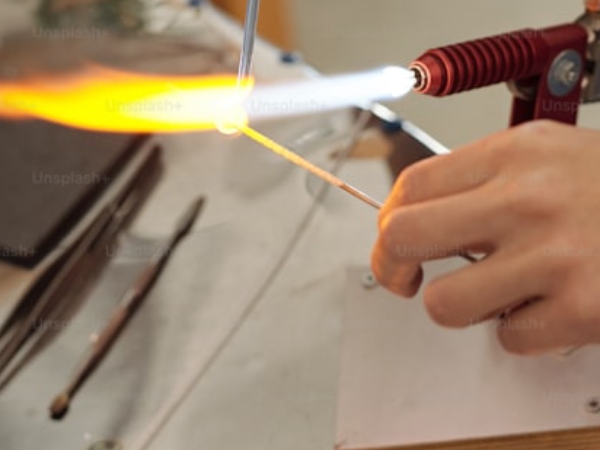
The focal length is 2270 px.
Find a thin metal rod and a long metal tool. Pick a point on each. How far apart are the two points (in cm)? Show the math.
Thin metal rod: pixel (309, 166), depth ≈ 101.5 cm
Long metal tool: pixel (50, 294), depth ≈ 108.3 cm
Offset across the image ≈ 14.2 cm
Depth offset = 108.3 − 101.5 = 6.8 cm
Straight-line distance = √(offset across the image² + depth offset²) = √(14.2² + 6.8²) = 15.7 cm
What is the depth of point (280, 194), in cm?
113.4
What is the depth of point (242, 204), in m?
1.131
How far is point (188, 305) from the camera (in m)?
1.079
